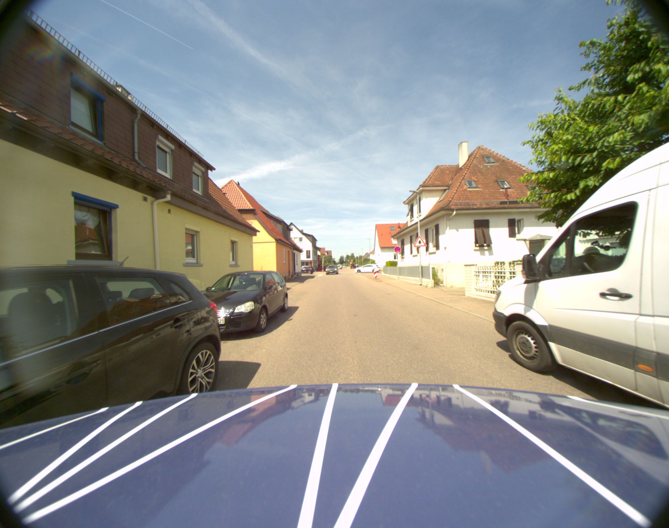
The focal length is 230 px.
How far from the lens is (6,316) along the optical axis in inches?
52.7

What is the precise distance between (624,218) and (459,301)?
8.16 metres

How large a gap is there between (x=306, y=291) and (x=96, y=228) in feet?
34.8

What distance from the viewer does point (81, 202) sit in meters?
4.84

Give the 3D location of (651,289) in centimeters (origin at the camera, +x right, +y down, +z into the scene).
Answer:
(262, 19, 194)

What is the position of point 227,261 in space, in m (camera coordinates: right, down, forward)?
(-5.18, -0.24, 11.22)

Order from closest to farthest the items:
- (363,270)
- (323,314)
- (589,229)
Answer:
(589,229)
(323,314)
(363,270)

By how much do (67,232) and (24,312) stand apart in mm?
4717

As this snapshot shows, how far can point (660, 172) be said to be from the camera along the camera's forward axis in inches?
77.8

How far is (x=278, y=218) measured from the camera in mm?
24715

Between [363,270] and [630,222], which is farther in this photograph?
[363,270]

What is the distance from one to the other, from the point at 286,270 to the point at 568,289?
74.3 feet

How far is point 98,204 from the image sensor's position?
5199 millimetres

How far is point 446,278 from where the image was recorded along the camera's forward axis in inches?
558

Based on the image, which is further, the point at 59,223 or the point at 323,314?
the point at 323,314

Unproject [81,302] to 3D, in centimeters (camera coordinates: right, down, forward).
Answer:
(-182, 26, 168)

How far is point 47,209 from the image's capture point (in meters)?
4.27

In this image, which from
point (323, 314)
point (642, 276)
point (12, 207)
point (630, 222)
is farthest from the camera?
point (323, 314)

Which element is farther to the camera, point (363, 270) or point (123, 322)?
point (363, 270)

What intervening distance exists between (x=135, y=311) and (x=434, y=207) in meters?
18.7

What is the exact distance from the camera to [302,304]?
33.0 ft

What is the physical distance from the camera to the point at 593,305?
238 cm

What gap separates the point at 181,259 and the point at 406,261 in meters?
18.9
